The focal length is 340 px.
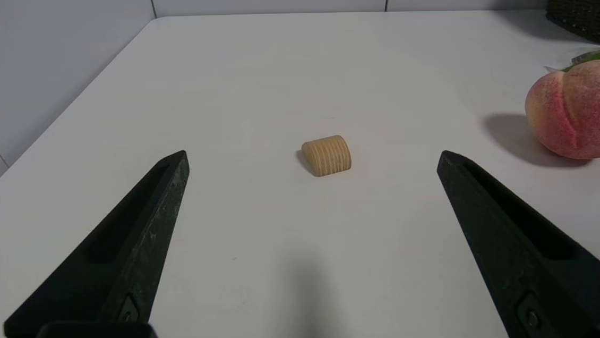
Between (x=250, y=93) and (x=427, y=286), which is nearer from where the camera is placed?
(x=427, y=286)

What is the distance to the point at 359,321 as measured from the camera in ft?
0.697

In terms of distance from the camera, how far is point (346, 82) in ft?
1.373

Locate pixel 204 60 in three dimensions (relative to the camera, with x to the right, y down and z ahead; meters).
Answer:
(-0.133, -0.150, 0.466)

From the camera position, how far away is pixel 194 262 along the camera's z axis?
23.7cm

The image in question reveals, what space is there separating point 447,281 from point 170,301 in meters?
0.181

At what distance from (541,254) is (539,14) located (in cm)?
68.6

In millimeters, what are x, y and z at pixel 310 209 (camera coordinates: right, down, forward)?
(8, 32, 273)

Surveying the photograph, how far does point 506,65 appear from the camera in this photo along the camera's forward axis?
456 millimetres

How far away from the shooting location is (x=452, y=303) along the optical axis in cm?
22.1

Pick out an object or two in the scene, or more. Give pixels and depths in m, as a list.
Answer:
- peach (577,110): 0.279 m
- wooden block (326,155): 0.291 m

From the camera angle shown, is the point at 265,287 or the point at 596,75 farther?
the point at 596,75

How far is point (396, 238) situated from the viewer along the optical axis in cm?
25.5

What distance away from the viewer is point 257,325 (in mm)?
209

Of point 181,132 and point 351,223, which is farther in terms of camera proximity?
point 181,132

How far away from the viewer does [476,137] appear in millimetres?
340

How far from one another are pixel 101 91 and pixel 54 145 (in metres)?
0.105

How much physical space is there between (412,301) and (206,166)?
0.198 meters
